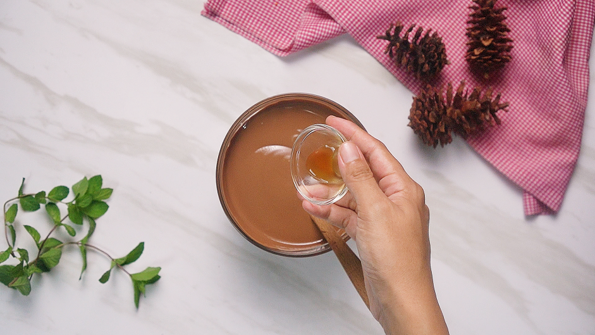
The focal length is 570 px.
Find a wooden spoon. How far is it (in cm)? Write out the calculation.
Location: (344, 256)
Endpoints: (310, 215), (369, 308)
Apparent size = sqrt((369 - 310)**2 + (308 - 215)**2) = 110 px
True size ~ 10.6 cm
Depth = focal length * true size / apparent size = 570 * 10.6 / 110 = 54.9 cm
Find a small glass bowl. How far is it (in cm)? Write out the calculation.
Location: (318, 164)
Endpoints: (315, 124), (320, 204)
Apparent size = sqrt((320 - 315)**2 + (204 - 124)**2) = 80 px
True size ~ 7.6 cm
Depth = focal length * true size / apparent size = 570 * 7.6 / 80 = 54.1 cm
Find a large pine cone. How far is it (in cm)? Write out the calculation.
Location: (453, 113)
Endpoints: (410, 121), (507, 104)
Apparent size = sqrt((507 - 410)**2 + (121 - 104)**2) = 98 px
True size ~ 10.0 cm
Depth = focal length * true size / apparent size = 570 * 10.0 / 98 = 58.2 cm
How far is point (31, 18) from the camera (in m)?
0.61
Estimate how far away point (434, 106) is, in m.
0.57
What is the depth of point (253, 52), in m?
0.61
